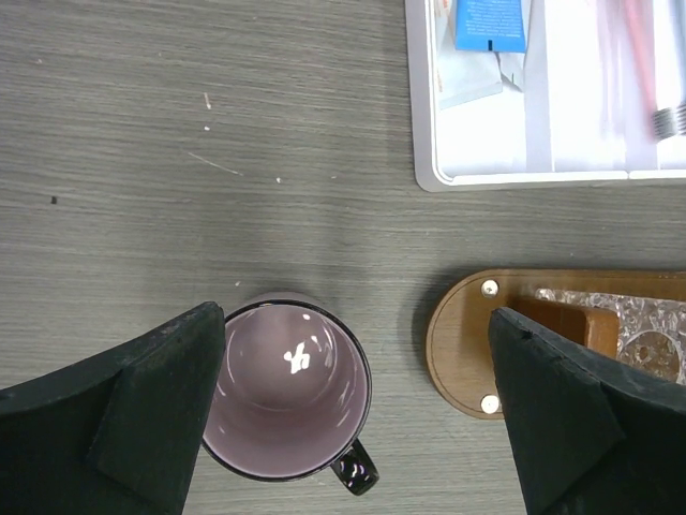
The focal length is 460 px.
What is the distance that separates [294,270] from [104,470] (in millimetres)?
230

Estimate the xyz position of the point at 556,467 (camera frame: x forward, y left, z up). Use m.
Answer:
(0.095, -0.045, -0.044)

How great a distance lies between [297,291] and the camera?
0.310 meters

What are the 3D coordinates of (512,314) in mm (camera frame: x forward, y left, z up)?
(128, -48, -16)

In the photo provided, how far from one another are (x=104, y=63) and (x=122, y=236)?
10.8 centimetres

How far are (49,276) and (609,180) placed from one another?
36.2 cm

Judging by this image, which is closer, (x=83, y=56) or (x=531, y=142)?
(x=83, y=56)

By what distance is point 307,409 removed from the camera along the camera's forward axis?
0.290 meters

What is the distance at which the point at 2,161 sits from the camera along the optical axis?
0.287m

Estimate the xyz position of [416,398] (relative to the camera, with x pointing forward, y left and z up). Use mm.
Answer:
(321, -52, -99)

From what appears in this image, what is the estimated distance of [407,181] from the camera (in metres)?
0.319

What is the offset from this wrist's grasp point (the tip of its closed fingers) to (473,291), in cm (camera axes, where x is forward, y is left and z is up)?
(14.8, -8.1, -0.3)

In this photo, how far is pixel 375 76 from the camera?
1.032 feet

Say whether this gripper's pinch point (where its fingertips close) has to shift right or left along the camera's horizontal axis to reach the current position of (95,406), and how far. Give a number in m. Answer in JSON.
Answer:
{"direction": "left", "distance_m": 0.046}

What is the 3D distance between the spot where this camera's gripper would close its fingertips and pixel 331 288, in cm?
16.4

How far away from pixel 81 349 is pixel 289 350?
0.129 metres

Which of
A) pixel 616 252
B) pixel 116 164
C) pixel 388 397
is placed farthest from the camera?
pixel 616 252

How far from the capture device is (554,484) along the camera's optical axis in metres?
0.096

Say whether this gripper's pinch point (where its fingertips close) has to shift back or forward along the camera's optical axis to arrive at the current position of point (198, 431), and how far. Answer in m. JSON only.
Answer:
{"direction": "back", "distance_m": 0.022}

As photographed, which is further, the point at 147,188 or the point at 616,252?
the point at 616,252

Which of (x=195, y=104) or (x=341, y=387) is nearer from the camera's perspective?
(x=341, y=387)

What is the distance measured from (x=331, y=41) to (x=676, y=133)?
26.9cm

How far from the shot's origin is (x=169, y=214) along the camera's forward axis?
0.982 feet

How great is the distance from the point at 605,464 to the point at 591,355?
0.026 meters

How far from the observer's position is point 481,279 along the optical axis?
0.298 m

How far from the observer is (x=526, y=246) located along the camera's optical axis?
0.330 meters

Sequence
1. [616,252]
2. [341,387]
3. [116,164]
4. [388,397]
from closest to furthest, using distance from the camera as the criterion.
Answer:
[341,387], [116,164], [388,397], [616,252]
